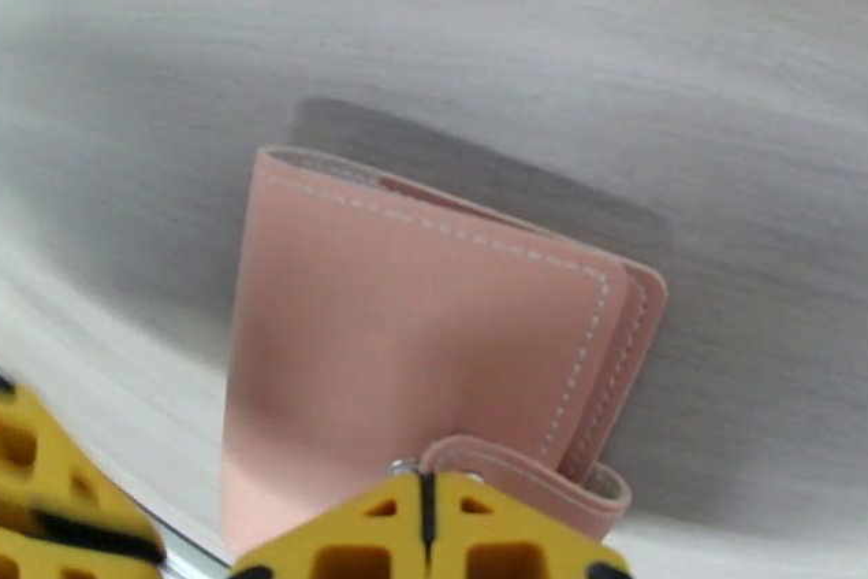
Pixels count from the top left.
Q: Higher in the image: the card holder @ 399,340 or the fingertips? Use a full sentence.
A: In the image, the card holder @ 399,340 appears higher than the fingertips.
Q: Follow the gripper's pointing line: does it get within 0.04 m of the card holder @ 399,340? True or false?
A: true
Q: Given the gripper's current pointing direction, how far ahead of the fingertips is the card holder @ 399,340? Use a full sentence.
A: The forward distance from the fingertips along the gripper's axis to the card holder @ 399,340 is 0.8 in.
